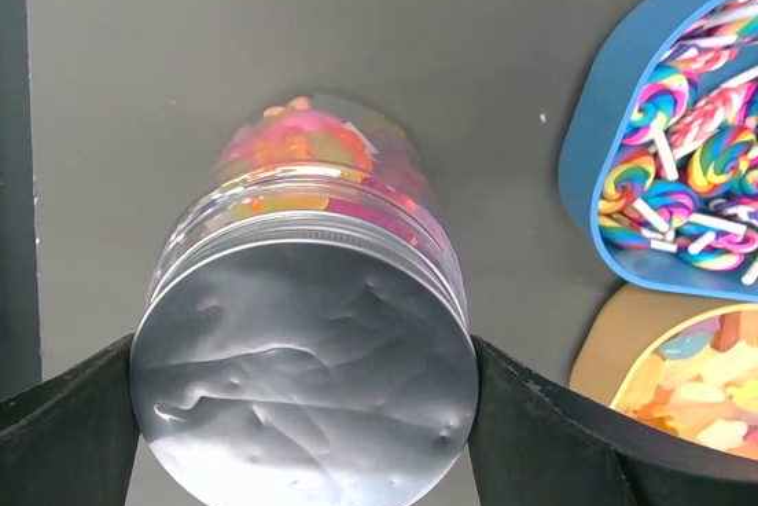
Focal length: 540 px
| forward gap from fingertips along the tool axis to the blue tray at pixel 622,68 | 7.7 centimeters. |
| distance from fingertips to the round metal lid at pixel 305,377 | 3.1 centimeters. |
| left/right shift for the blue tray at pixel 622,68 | Right: 10.0 centimeters. |
